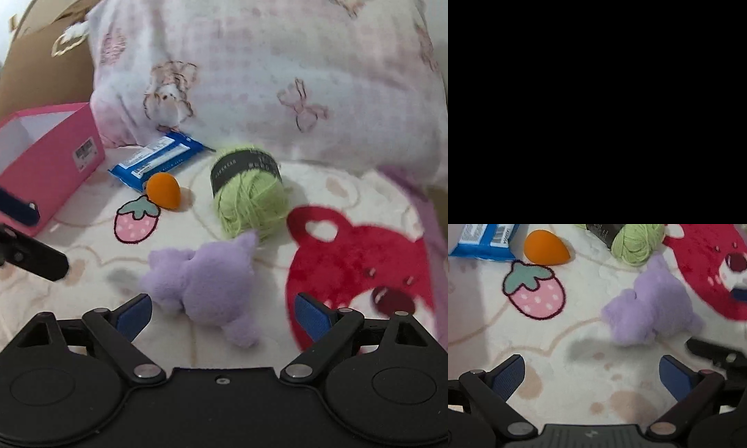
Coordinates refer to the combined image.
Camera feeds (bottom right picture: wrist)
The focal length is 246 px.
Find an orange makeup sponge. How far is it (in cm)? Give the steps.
Pixel: (545, 246)
Edge pixels: (523, 247), (567, 247)
Apparent span = 567 - 523 = 44 px
True span ~ 5.0 cm
Distance from the camera = focal length * true span / apparent span = 246 * 5.0 / 44 = 28.0 cm
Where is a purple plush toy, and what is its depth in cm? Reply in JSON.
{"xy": [647, 305], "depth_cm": 25.2}
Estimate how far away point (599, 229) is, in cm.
27.9
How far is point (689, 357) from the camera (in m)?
0.26
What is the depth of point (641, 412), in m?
0.23
